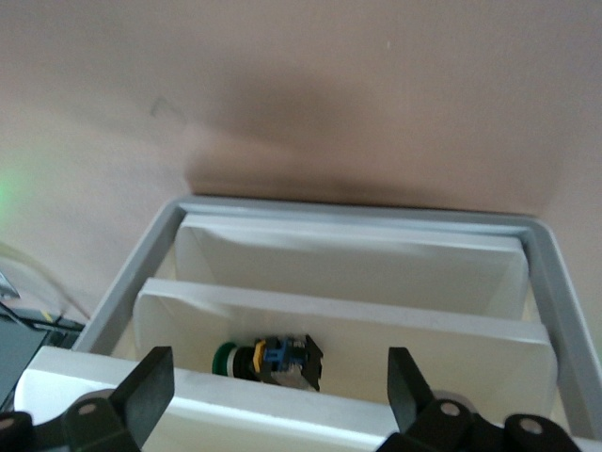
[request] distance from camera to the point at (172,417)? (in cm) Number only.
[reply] 18.9
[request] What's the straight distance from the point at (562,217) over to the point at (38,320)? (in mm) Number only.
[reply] 796
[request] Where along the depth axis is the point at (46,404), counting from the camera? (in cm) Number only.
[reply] 19.5
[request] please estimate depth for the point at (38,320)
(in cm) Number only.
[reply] 65.7
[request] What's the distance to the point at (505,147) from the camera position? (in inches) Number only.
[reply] 8.4
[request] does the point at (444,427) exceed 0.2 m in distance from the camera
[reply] no
